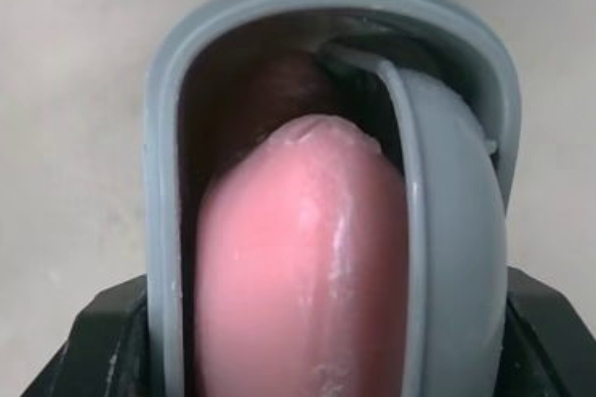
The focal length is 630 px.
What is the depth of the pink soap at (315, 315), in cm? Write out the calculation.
Actual size: about 2.2 cm
Edges: (196, 315), (404, 315)
Size in pixels = 404 - 196 = 208 px
Depth = focal length * actual size / size in pixels = 630 * 2.2 / 208 = 6.7 cm
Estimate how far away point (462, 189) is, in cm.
6.2
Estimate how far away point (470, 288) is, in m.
0.06
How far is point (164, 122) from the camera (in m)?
0.07
